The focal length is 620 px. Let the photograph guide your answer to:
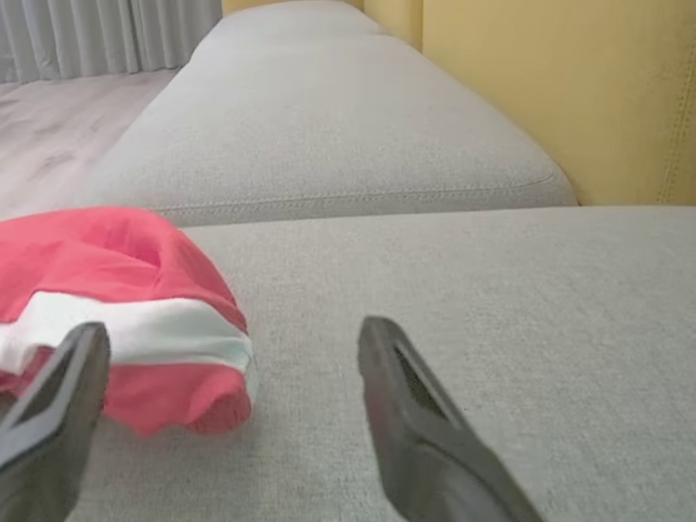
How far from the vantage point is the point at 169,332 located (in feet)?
0.64

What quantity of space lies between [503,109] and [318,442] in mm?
805

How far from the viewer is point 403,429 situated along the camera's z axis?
0.08 m

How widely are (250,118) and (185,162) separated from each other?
144 millimetres

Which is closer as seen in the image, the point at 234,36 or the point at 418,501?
the point at 418,501

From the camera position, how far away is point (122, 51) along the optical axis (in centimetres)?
359.5

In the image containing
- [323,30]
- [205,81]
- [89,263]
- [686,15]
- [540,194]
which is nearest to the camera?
[89,263]

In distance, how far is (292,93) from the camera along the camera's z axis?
0.92 metres

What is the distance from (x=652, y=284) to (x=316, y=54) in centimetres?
97.9

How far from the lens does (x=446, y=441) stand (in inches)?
3.24

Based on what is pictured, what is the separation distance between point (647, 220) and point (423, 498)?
0.44 metres

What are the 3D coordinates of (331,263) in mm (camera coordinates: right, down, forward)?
(-11, 2, 388)

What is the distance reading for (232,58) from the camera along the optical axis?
1.27 metres

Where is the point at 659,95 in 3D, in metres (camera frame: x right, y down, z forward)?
(0.268, -0.144, 0.605)

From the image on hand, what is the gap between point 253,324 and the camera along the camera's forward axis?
1.035ft

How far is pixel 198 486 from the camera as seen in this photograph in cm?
22.1

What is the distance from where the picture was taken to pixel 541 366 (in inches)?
11.59

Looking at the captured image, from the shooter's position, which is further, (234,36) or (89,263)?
(234,36)

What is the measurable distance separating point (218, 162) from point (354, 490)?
20.12 inches

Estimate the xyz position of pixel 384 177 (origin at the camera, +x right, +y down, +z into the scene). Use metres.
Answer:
(0.035, -0.085, 0.650)

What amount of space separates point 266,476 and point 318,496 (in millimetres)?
21

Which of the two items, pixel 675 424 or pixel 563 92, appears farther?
pixel 563 92

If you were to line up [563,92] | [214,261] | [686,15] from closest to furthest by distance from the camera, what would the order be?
[214,261] < [686,15] < [563,92]
